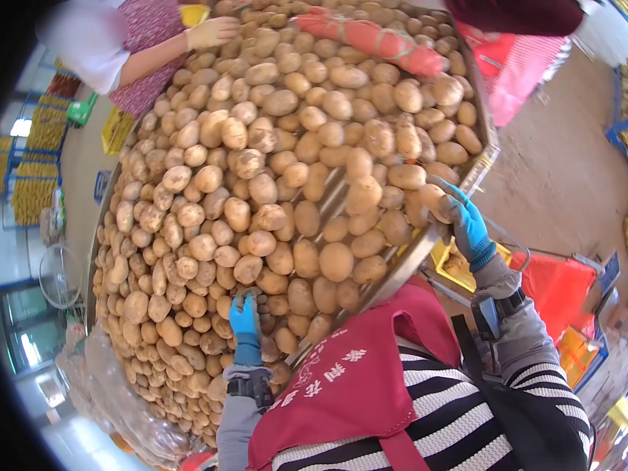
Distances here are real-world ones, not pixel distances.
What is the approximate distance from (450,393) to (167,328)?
1.912 ft

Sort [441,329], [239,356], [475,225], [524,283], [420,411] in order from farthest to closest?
[524,283]
[239,356]
[441,329]
[475,225]
[420,411]

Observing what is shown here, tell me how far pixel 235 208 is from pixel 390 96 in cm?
38.9

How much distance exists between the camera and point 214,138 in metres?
0.471

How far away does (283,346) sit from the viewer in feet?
1.688

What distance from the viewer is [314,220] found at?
0.483 meters

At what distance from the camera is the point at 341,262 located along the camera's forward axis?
0.456 m

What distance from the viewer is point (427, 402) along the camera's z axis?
0.165 metres

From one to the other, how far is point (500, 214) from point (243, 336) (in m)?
1.374

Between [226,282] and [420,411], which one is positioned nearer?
[420,411]

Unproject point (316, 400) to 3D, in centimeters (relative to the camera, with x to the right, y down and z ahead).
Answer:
(-0.5, 18.7, 22.8)

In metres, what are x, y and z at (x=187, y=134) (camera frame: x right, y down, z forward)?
(-0.286, -0.216, 0.445)

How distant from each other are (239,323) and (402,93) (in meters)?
0.563

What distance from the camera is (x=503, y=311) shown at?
0.863ft

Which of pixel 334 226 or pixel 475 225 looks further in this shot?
pixel 334 226

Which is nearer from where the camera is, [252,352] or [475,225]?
[475,225]

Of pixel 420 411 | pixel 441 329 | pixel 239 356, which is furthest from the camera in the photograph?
pixel 239 356

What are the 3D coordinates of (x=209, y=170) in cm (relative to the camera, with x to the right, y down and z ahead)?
(-21.9, -13.1, 45.3)

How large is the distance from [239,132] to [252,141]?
0.039 meters

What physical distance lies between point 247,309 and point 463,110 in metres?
0.635

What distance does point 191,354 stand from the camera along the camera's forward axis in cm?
50.8

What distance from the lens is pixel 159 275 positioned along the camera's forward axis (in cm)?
47.5

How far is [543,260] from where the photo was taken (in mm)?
531
